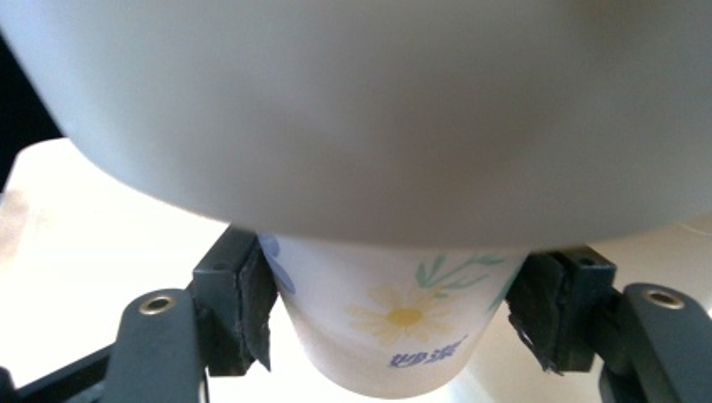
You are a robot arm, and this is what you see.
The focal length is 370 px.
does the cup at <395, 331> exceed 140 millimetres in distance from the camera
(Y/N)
N
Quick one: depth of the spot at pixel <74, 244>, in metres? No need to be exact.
0.26 metres
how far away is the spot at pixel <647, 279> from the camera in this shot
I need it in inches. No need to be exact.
10 inches
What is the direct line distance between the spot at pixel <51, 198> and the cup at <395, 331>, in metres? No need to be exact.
0.35 metres
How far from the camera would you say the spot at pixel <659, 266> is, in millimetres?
261 millimetres
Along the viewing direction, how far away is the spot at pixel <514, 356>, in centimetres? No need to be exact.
20 centimetres
